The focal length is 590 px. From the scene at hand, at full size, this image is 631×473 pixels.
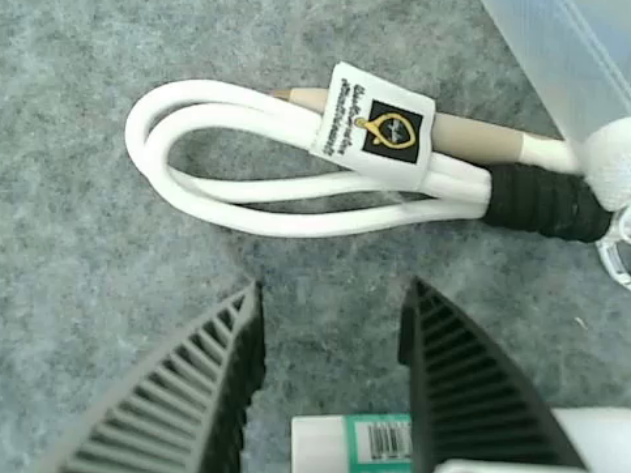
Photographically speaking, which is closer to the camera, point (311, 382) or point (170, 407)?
point (170, 407)

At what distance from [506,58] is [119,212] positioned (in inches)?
4.64

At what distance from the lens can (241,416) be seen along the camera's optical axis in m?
0.114

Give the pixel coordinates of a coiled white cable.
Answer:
[302,169]

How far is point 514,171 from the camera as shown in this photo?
0.492 ft

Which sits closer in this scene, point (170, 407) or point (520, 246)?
point (170, 407)

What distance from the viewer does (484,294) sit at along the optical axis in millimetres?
154

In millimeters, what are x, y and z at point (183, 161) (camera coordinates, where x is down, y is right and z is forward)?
(-21, -37, 167)

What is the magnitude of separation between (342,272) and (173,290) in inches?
1.82

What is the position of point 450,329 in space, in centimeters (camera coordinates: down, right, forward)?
(1.8, 2.5, 11.0)

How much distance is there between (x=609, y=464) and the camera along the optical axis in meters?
0.126

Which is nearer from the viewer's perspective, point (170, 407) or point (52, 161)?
point (170, 407)

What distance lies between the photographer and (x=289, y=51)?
173mm

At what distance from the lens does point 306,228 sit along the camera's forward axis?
0.153 meters

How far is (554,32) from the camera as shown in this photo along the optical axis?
0.508 ft

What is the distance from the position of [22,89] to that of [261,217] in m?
0.083

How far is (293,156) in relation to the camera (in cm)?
16.7

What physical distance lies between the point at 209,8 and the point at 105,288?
87mm
